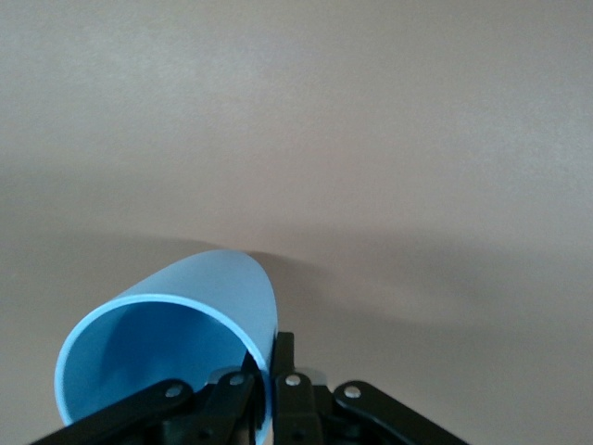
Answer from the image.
Operator: Give the range difference of point column 381, row 336 relative to point column 65, row 400. Give it in cm.
Robot: 13.3 cm
Operator: How far away does point column 143, row 310 sit from the point where this was shot, in cm?
Robot: 17.4 cm
Operator: please estimate depth for point column 394, row 357
Give it in cm.
Robot: 26.0 cm
